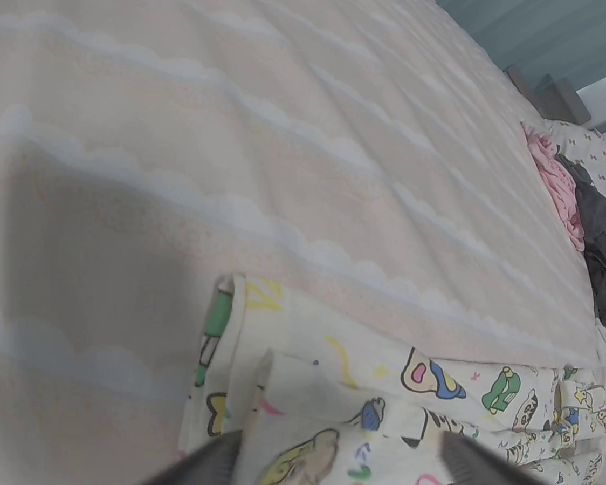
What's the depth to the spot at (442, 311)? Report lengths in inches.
I'd estimate 7.1 in.

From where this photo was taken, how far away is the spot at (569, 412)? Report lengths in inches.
Around 8.1 in.

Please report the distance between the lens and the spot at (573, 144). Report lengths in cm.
Looks like 84.0 cm.

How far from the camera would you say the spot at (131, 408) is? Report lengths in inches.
I'd estimate 3.3 in.

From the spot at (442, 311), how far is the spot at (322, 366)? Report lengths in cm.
I get 12.2 cm.

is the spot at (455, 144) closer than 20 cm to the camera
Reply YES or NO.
NO

